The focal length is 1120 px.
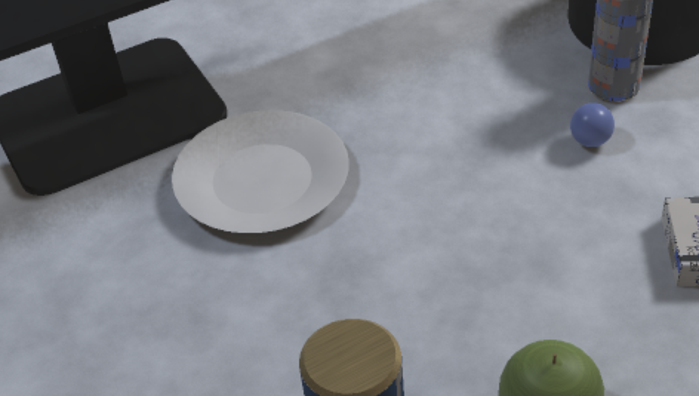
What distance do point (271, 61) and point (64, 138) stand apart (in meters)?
0.238

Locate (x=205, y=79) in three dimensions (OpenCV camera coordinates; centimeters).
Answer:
(-15.4, -12.6, 119.5)

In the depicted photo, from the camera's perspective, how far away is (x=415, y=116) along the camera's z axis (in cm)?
114.4

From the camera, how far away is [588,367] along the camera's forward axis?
32.62 inches

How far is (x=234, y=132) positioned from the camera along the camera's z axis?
1128mm

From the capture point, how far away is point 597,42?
1099 mm

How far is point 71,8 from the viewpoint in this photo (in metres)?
1.077

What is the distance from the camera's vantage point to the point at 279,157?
110.8cm

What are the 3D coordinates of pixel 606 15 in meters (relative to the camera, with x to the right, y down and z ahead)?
(0.247, -0.175, 1.068)

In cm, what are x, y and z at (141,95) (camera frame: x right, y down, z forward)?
(-21.9, -10.7, 118.3)

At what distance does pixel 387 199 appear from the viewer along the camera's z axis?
41.82 inches

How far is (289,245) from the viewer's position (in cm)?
102.9

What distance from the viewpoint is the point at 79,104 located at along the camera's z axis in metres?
1.161
